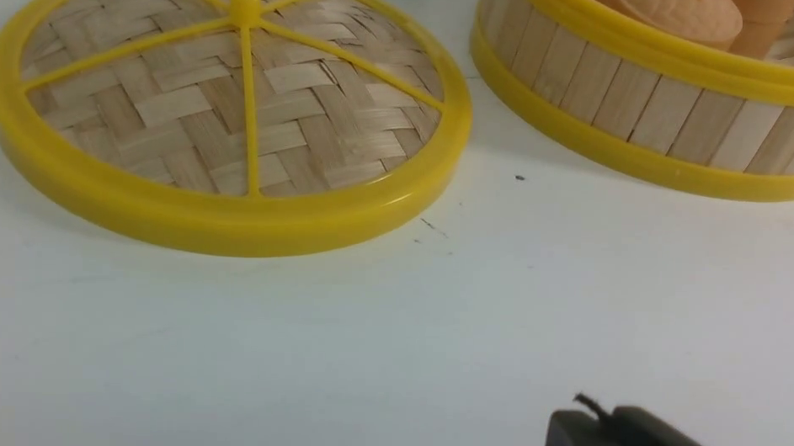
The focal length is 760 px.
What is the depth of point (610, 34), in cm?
33.6
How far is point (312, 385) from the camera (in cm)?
25.0
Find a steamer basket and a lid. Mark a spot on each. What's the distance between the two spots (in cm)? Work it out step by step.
Steamer basket: at (707, 119), depth: about 33.7 cm
Lid: at (236, 82), depth: about 31.8 cm
Difference across the image: about 20.7 cm
Depth difference = 33.7 - 31.8 = 1.9 cm
Distance = sqrt(difference across the image^2 + depth difference^2) = sqrt(20.7^2 + 1.9^2) = 20.8 cm
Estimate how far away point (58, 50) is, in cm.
32.8
